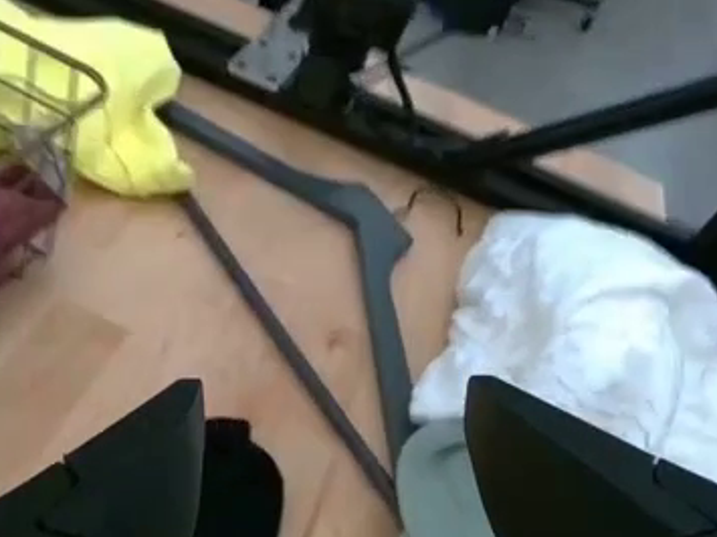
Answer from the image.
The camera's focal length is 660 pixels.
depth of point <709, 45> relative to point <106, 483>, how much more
160.0 in
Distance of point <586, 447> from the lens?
3.2 in
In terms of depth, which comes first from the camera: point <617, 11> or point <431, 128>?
point <431, 128>
